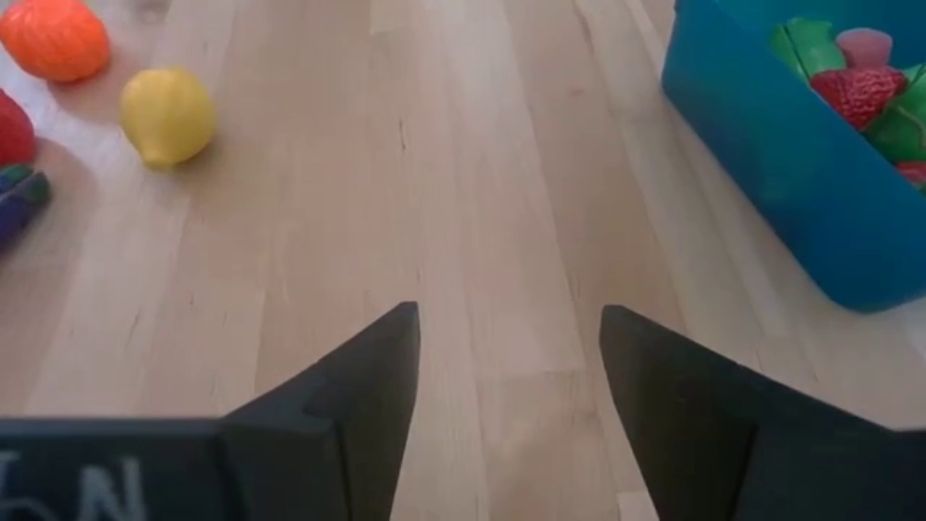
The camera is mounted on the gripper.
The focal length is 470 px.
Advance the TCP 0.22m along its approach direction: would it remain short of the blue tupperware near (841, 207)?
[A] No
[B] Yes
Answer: [A] No
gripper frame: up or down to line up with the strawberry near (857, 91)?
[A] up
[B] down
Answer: [A] up
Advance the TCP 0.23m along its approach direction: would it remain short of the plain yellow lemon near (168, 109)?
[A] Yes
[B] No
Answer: [B] No
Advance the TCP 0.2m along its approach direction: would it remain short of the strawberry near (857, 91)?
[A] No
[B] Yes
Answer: [A] No
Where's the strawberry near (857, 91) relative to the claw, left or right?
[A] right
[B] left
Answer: [A] right
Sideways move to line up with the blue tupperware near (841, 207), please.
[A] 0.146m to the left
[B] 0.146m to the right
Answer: [B] 0.146m to the right
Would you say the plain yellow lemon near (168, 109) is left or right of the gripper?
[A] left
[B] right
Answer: [A] left
